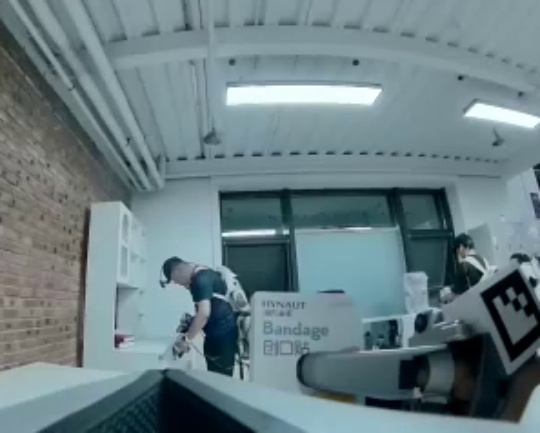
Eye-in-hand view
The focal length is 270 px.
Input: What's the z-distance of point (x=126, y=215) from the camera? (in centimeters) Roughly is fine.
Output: 210 cm from the camera.
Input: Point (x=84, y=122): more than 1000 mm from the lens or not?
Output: yes
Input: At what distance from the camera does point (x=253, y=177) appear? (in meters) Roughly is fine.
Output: I'd estimate 3.68 m.
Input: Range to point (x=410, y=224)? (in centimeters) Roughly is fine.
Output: I'd say 436 cm.
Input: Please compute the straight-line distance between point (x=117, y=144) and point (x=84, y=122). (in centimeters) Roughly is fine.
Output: Straight line: 47 cm.
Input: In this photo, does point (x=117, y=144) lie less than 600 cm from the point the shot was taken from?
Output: yes
